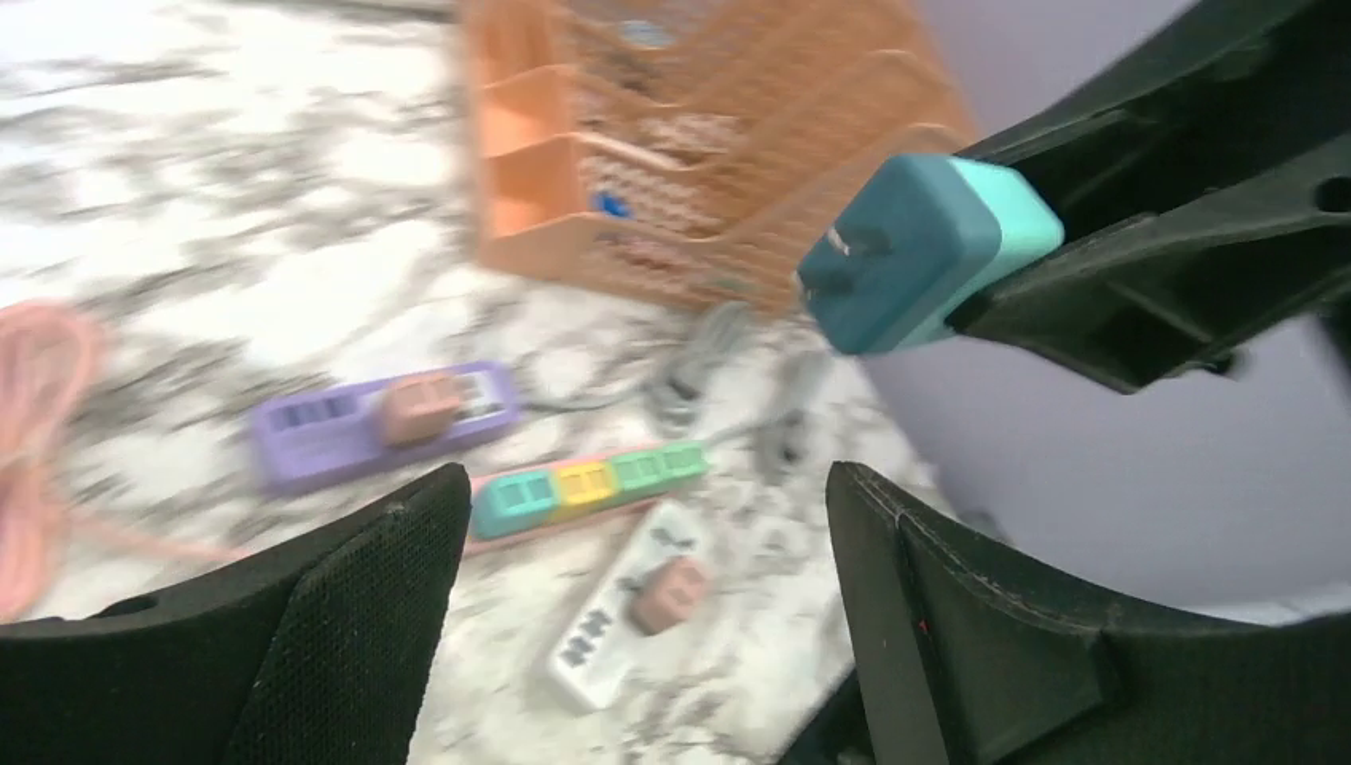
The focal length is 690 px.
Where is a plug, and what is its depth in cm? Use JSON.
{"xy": [924, 247], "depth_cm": 14.4}
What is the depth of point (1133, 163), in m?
0.188
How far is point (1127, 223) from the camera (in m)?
0.158
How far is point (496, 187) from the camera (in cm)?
58.0
